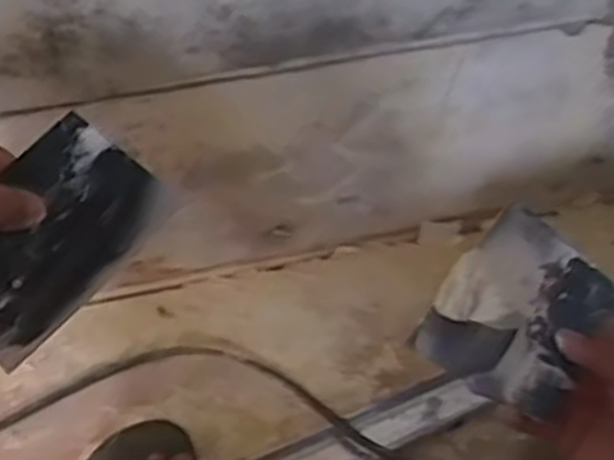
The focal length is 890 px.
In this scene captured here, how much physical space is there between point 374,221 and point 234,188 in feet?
0.568

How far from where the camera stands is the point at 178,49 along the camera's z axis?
66.4cm

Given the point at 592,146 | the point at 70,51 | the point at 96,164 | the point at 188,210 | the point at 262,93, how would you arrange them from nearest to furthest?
the point at 96,164, the point at 70,51, the point at 262,93, the point at 188,210, the point at 592,146

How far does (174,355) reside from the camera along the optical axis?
34.73 inches

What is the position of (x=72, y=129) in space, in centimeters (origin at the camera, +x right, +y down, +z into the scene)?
(-13.3, -5.7, 51.0)

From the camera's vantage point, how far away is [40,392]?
89.4 cm

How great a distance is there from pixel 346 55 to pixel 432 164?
0.201 metres

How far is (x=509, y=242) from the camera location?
65.1cm

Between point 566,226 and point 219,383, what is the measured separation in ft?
1.400

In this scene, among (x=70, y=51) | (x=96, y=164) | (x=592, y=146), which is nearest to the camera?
(x=96, y=164)

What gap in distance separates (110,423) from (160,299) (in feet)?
0.439

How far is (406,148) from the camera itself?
2.788 ft

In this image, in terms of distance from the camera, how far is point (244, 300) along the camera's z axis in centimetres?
92.4

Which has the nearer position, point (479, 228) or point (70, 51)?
point (70, 51)

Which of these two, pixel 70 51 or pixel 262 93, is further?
pixel 262 93

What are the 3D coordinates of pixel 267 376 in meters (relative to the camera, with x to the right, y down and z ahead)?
(-0.038, 0.142, 0.869)

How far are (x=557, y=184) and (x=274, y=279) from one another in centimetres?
33.1

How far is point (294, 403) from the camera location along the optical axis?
2.831 ft

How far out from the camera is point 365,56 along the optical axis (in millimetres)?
729

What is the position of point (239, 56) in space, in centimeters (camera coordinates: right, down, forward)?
(-5.1, -13.3, 68.6)

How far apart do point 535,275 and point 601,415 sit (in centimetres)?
11.0

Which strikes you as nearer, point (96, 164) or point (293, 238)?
point (96, 164)

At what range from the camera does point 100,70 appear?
662mm
